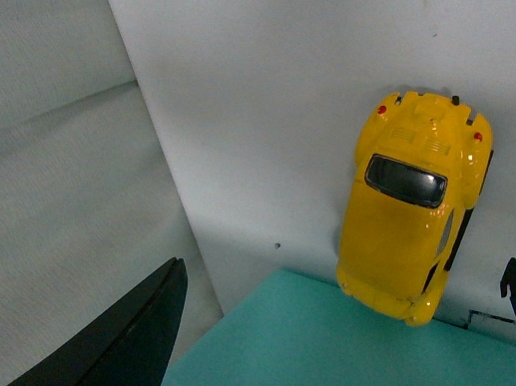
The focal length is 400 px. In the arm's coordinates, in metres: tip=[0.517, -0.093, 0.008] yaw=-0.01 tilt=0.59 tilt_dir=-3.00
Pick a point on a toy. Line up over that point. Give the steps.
Toy: pixel (425, 146)
Where the gripper would land: (401, 183)
Offset right in the image ≈ 0.003 m
Offset up in the image ≈ 0.010 m
Image right, in the arm's axes = (cos(yaw), sin(yaw)) = (cos(-0.01), sin(-0.01)) = (1.000, -0.010)
Image up, in the arm's axes = (-sin(yaw), cos(yaw)) = (0.010, 1.000)
Move = offset right * image right + offset up * image up = 0.003 * (1.000, -0.010) + 0.010 * (0.010, 1.000) = (0.003, 0.010) m
Target = tip + move = (0.517, -0.093) + (0.003, 0.010) = (0.520, -0.083) m
Length of the move = sqrt(0.003^2 + 0.010^2) = 0.010 m
Lined up before the move (within 0.02 m)? 0.010 < 0.02, so yes
